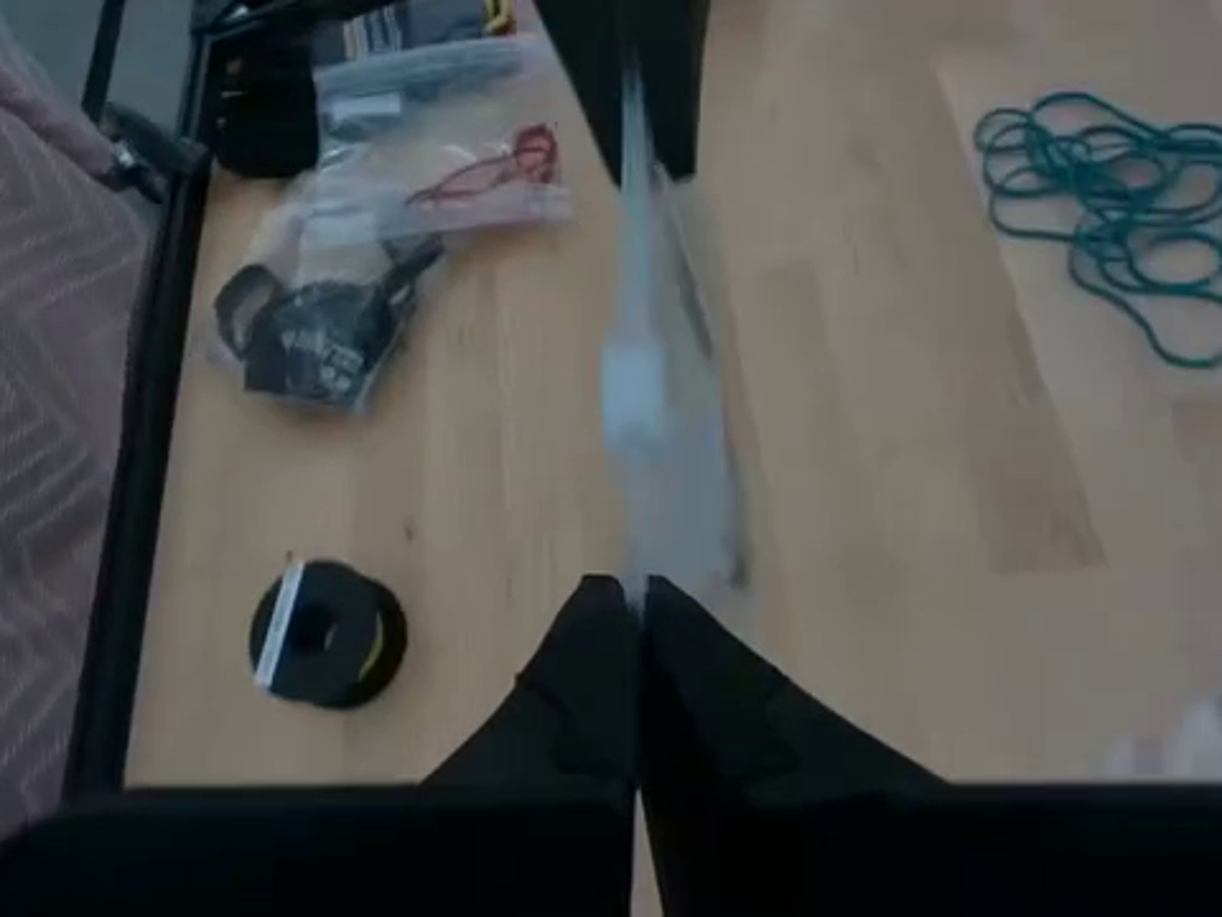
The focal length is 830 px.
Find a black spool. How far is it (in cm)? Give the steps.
Location: (344, 635)
Edge pixels: (255, 612), (400, 660)
Apparent size = sqrt((400 - 255)^2 + (660 - 612)^2) = 153 px
Actual size ≈ 7.3 cm
Distance from the camera = focal length * actual size / apparent size = 830 * 7.3 / 153 = 39.6 cm
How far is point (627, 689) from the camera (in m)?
0.073
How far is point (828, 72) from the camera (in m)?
0.465
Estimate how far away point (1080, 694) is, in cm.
31.8
